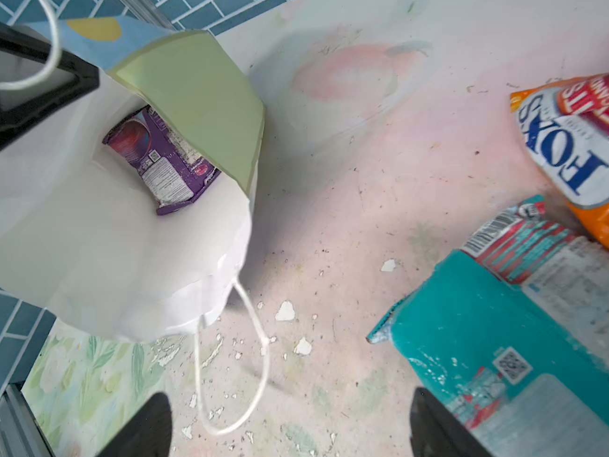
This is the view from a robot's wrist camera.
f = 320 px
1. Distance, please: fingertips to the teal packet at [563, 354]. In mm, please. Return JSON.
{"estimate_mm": 141}
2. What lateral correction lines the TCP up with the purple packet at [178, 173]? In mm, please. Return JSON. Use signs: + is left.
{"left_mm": 119}
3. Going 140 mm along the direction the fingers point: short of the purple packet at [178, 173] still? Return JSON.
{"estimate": true}
